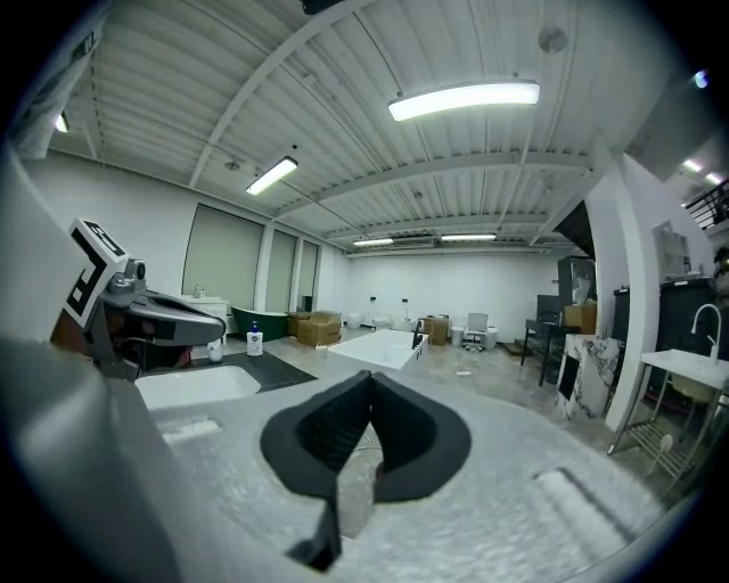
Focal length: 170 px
Prompt: From the spot at 239,203, how far is the spot at 515,331 in metres? Digits only.
Response: 7.12

Prompt: Roughly how far is the spot at 450,329 from the spot at 324,261 in the actual scene in metres? Digits only.
Response: 4.29

Prompt: Distance of the spot at 273,304 from the lens in metres? Digits only.
Response: 4.06

Prompt: Distance of the spot at 324,261 from the lens in metres? Digits only.
Response: 5.35

